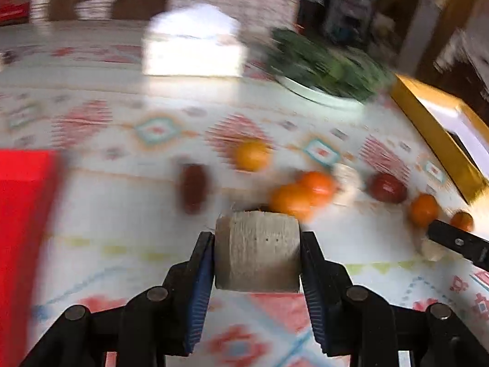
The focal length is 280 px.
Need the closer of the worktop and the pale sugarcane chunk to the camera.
the pale sugarcane chunk
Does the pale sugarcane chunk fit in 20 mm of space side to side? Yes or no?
no
